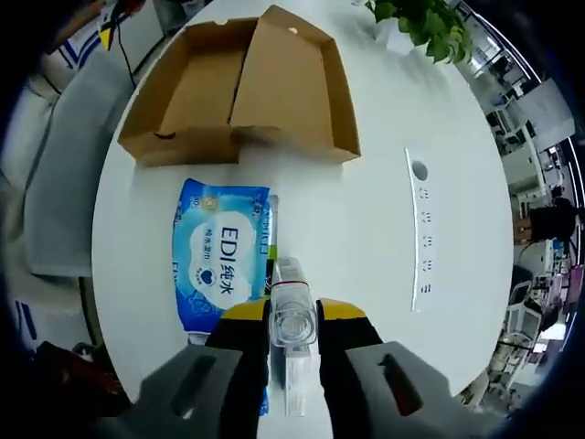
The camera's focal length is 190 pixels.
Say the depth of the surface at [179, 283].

About 7.3 in

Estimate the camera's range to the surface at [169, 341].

About 7.7 in

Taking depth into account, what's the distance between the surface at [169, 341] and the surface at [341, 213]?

About 12.6 in

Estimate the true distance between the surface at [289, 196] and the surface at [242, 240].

About 3.5 in

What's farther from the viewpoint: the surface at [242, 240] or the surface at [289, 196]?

The surface at [289, 196]

